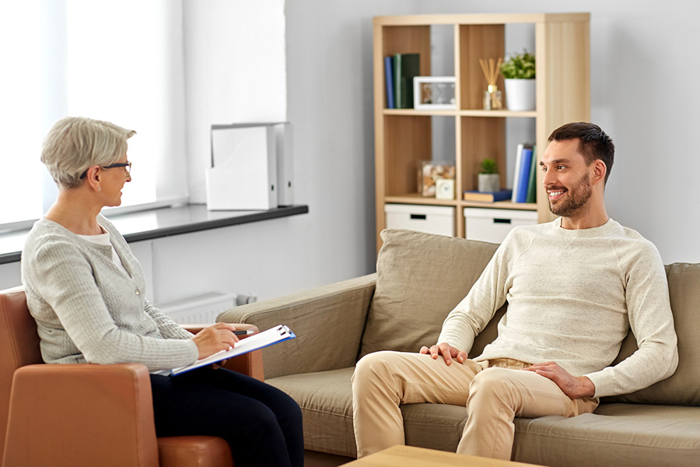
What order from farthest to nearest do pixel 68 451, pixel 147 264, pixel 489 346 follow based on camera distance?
pixel 147 264, pixel 489 346, pixel 68 451

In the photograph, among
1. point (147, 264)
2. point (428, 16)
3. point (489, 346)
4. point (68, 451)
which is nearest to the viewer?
point (68, 451)

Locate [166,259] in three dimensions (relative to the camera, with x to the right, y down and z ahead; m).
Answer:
(-0.70, 0.10, 6.36)

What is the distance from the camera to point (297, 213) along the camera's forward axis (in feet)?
23.3

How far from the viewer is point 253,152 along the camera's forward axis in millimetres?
6823

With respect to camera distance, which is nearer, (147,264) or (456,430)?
(456,430)

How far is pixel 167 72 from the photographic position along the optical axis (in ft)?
23.6

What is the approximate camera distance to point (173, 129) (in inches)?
286

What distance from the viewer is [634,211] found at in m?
7.62

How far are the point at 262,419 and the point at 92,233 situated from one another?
0.59m

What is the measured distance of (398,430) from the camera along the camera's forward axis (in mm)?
4126

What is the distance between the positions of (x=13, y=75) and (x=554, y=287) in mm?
2510

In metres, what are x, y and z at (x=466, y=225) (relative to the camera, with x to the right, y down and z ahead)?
(0.54, -0.04, 7.65)

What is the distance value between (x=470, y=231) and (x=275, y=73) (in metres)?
1.22

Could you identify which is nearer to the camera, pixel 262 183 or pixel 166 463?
pixel 166 463

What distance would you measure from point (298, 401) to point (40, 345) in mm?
1005

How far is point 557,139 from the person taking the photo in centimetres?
459

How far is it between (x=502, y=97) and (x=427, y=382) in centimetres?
373

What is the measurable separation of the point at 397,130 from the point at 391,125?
9 cm

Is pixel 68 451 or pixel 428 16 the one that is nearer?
pixel 68 451

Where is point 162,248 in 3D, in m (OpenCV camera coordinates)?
(-0.71, 0.06, 6.32)

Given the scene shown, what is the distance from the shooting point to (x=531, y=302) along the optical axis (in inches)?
178

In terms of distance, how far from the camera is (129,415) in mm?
3508
